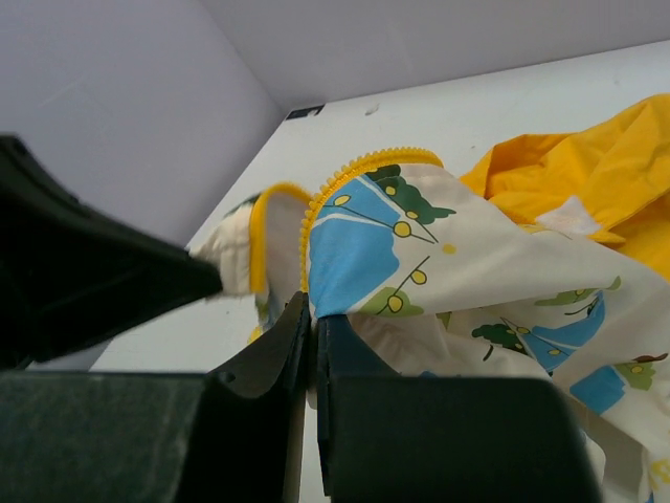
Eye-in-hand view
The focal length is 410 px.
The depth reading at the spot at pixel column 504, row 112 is 0.550 meters.
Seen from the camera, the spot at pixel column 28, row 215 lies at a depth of 0.169 meters.
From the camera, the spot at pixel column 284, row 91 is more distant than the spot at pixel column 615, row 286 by 0.767 meters.
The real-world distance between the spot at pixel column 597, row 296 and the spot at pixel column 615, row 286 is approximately 0.007 meters.
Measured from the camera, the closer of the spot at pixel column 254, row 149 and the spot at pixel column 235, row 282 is the spot at pixel column 235, row 282.
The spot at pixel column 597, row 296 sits 0.150 meters from the camera.
